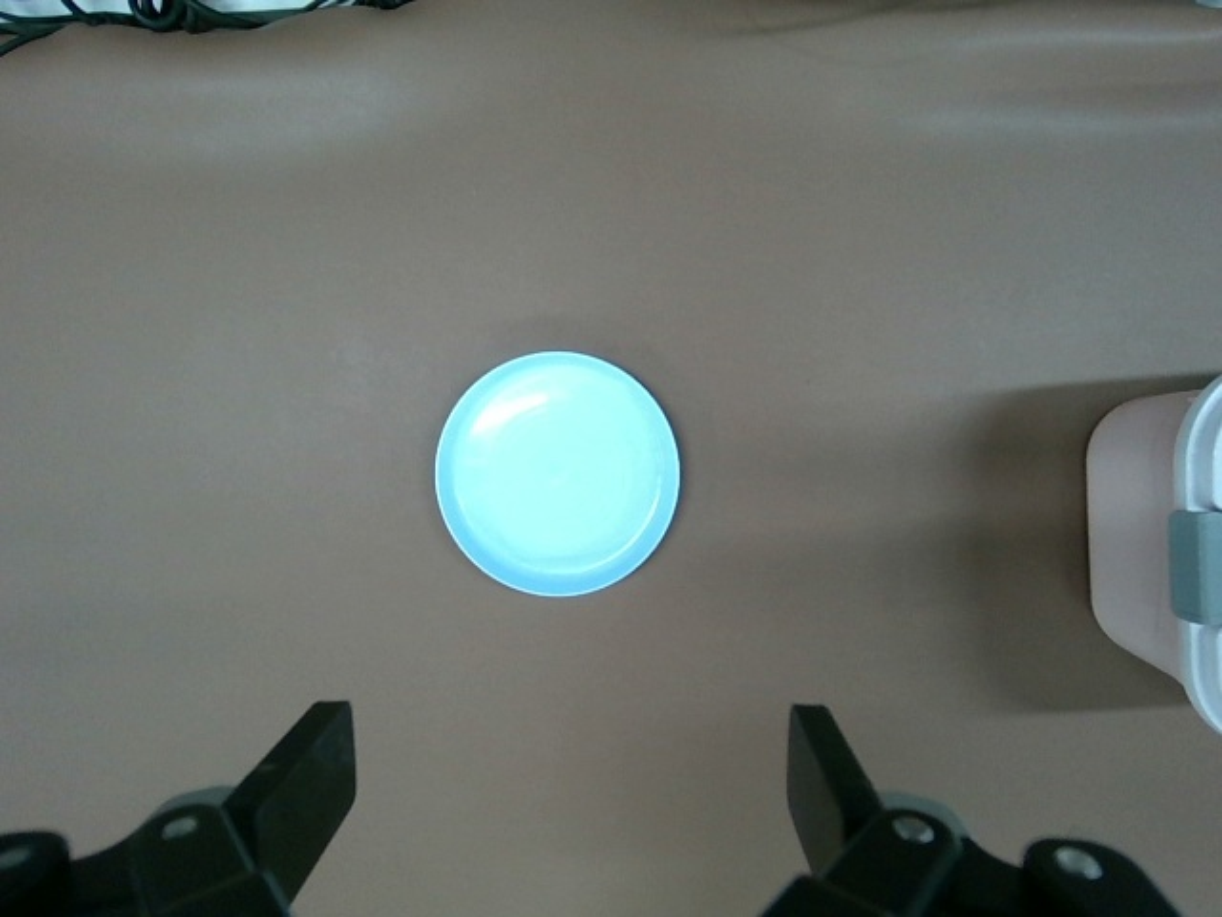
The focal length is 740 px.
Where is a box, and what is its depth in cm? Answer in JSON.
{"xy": [1169, 575], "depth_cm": 43.3}
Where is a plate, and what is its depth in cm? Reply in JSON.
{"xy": [560, 474], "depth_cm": 57.1}
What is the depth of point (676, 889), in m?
0.592
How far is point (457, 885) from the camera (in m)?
0.596
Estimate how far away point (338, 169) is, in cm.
56.7
